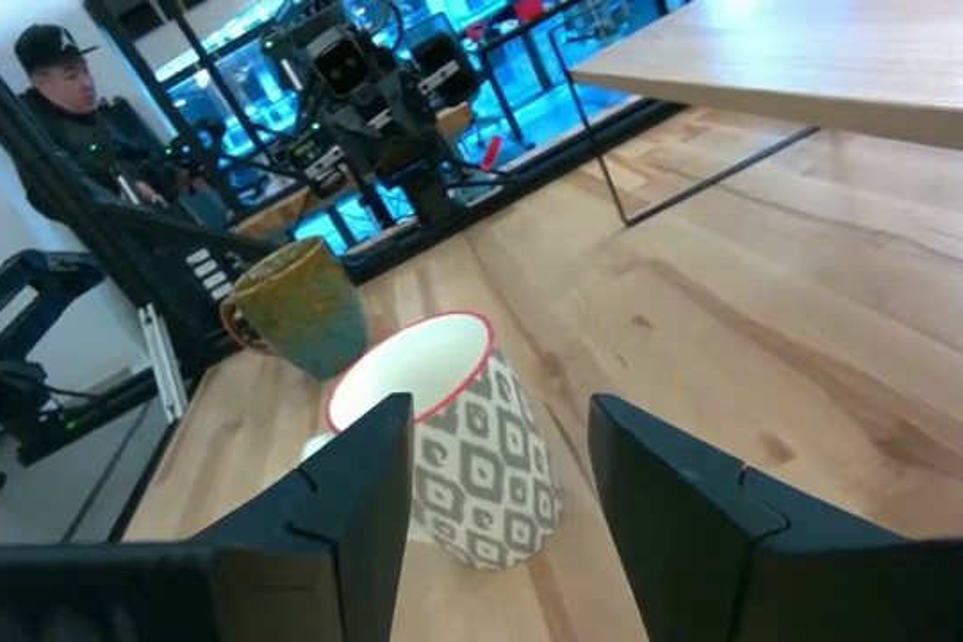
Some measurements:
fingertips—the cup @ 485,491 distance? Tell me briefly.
Approximately 152mm.
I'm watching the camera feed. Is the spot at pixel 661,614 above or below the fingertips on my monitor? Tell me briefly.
The spot at pixel 661,614 appears below the fingertips in the photo.
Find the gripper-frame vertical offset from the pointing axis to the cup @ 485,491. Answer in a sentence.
Shift 101mm down.
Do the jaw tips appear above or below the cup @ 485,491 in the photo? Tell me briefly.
In the photo, the jaw tips are above the cup @ 485,491.
